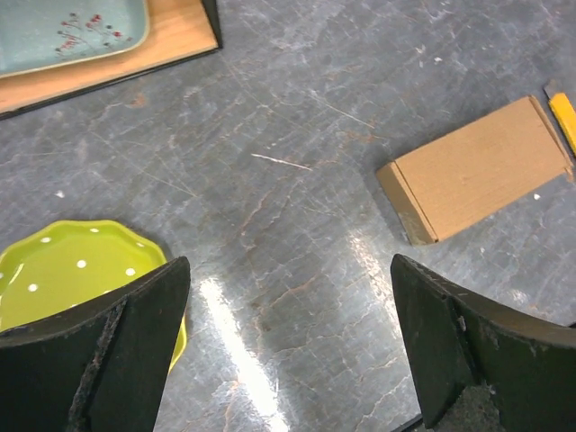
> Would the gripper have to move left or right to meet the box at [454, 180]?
Right.
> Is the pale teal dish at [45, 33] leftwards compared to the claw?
Yes.
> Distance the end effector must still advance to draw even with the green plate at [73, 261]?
10.6 cm.
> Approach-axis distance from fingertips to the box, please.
17.6 cm.
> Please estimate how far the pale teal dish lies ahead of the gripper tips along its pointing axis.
28.3 cm.
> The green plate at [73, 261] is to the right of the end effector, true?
No.
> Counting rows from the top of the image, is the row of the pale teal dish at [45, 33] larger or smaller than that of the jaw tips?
Smaller.
